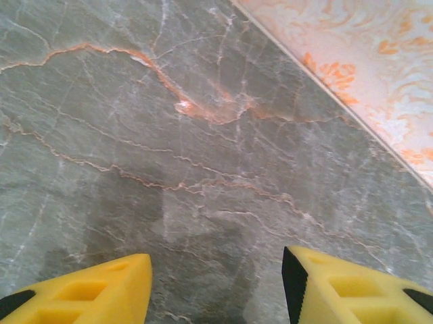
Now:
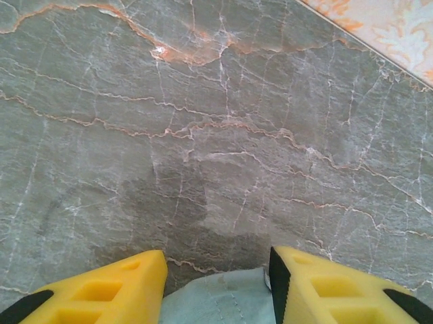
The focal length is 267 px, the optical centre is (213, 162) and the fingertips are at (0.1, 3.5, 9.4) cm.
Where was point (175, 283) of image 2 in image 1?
out of view
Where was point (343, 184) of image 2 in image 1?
[330, 250]
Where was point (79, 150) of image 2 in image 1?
[92, 196]
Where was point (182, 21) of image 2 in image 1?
[208, 79]
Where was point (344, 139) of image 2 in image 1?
[335, 208]
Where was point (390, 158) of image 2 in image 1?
[371, 229]
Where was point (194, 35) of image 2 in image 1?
[217, 94]
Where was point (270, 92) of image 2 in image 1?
[278, 157]
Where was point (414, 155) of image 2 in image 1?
[390, 228]
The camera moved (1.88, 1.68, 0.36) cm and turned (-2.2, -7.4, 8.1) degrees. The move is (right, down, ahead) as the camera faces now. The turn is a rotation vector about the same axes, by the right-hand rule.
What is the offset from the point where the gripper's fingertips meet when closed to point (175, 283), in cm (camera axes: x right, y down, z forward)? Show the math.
Match in image 1: out of view, so can't triangulate
Estimated depth ≈ 9.3 cm
Right of the camera = (x - centre x) * depth / focal length = (175 - 213) * 9.3 / 267 = -1.3 cm
Down from the camera = (y - centre y) * depth / focal length = (283 - 162) * 9.3 / 267 = 4.2 cm
From the fingertips = (right, down, depth) - fingertips = (-1.3, 4.2, 9.3) - (0.1, 3.5, 9.4) = (-1.4, 0.7, -0.1) cm
Between the fingers? yes
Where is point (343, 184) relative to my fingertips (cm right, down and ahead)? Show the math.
Match in image 1: (330, 250)
Lens distortion: small
Corrected for the turn = (330, 250) rotated by (2.2, 7.4, -8.1) degrees = (384, 224)
Shift in x = 384 - 343 = 41 px
Pixels from centre = 384 - 213 = 171 px
Depth = (focal length * move right - pixels from centre * move ahead) / shift = (267 * 1.88 - 171 * 0.36) / 41 = (501.96 - 61.56) / 41 = 440.4 / 41 = 10.7 cm
Right of the camera = (x - centre x) * depth / focal length = (343 - 213) * 10.7 / 267 = 5.2 cm
Down from the camera = (y - centre y) * depth / focal length = (184 - 162) * 10.7 / 267 = 0.9 cm
From the fingertips = (right, down, depth) - fingertips = (5.2, 0.9, 10.7) - (0.1, 3.5, 9.4) = (5.1, -2.6, 1.3) cm
Between the fingers? no
